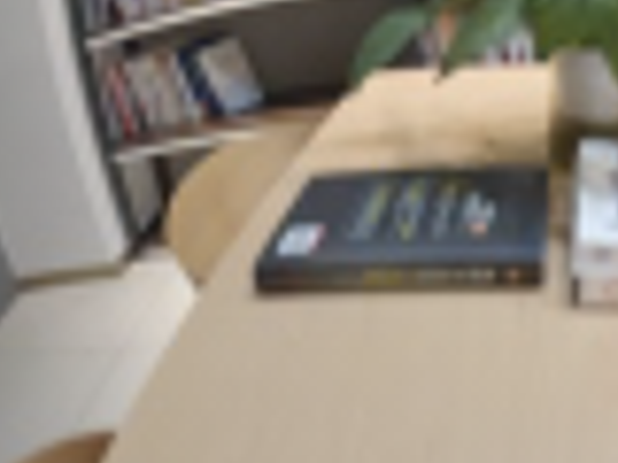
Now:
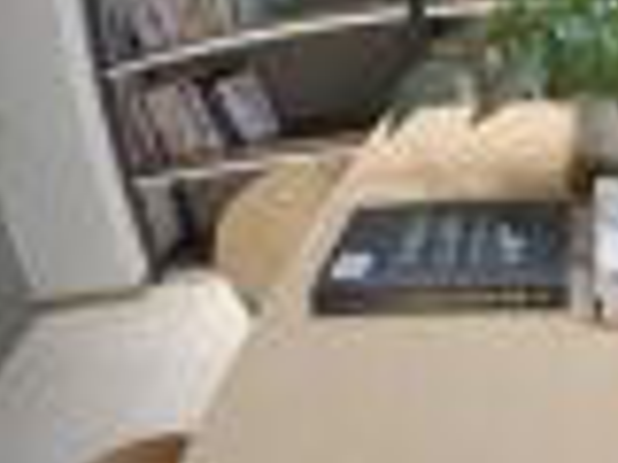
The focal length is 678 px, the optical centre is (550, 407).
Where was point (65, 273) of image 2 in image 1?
[44, 250]
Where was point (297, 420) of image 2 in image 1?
[228, 418]
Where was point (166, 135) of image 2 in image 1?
[144, 105]
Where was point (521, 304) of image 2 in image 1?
[489, 283]
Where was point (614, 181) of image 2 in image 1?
[600, 144]
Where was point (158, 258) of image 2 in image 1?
[136, 234]
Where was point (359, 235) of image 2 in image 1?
[311, 205]
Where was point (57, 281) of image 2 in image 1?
[36, 259]
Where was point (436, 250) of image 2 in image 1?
[396, 222]
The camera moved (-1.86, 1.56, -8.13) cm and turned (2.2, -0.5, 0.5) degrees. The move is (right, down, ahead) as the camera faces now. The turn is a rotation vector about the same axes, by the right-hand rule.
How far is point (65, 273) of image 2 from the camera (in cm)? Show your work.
Match in image 1: (44, 250)
Lens distortion: too large to triangulate
Depth by eye ≈ 205.1 cm
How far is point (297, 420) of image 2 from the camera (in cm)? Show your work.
Match in image 1: (228, 418)
Lens distortion: too large to triangulate
Depth by eye ≈ 52.3 cm
